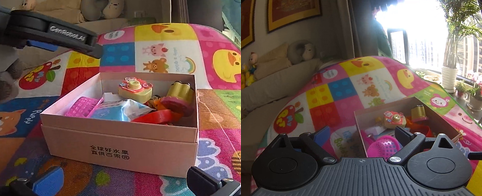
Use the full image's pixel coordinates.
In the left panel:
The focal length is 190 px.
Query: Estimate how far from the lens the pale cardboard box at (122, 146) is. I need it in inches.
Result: 8.2 in.
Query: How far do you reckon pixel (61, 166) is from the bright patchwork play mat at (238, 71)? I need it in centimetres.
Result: 53.9 cm.
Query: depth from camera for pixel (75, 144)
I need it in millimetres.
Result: 234 mm.
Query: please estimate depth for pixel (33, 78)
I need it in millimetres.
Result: 545 mm.
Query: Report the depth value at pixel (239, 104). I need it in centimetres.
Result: 38.3 cm.
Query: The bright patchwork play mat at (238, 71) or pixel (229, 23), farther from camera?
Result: Pixel (229, 23).
